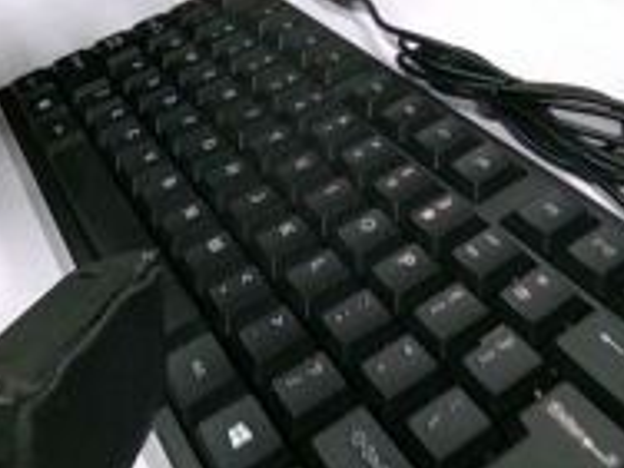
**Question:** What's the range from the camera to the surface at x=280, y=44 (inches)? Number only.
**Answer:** 11.5

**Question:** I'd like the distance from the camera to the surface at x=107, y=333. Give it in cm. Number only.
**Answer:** 7.5

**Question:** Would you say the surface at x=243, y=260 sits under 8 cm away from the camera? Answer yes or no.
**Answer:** No

